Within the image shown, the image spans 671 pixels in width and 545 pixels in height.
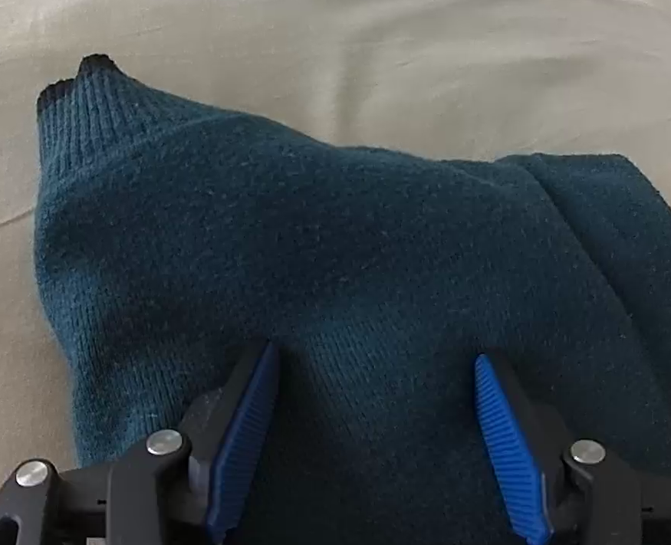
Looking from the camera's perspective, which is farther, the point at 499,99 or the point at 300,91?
the point at 499,99

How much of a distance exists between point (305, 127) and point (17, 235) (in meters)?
0.116

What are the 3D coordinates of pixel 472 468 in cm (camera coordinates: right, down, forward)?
(3.3, 4.9, 10.6)

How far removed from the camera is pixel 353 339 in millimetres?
121

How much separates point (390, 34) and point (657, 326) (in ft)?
0.654

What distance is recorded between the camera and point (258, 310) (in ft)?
0.396

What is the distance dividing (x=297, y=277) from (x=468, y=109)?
0.143 metres

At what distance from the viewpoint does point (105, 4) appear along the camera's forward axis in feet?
0.655

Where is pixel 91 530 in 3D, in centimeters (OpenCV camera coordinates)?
(-4.3, 4.6, 6.6)

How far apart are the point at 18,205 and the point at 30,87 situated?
2.57 inches

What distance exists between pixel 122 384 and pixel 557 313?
0.395ft

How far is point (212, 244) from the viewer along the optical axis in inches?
4.83

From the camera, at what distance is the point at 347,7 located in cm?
24.3

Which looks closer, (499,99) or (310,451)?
(310,451)

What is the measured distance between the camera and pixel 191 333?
0.378 feet

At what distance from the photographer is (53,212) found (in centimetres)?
11.7

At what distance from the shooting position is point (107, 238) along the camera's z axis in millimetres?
118

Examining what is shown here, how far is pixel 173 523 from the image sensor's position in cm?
6.6

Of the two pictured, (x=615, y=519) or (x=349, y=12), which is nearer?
(x=615, y=519)

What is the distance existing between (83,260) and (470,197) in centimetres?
11.3

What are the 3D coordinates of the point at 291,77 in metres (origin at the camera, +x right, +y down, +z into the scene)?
(-0.020, -0.087, 0.198)

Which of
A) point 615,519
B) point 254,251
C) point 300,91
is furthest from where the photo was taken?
point 300,91

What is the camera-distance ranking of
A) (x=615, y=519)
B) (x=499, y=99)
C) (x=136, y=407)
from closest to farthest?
(x=615, y=519) < (x=136, y=407) < (x=499, y=99)
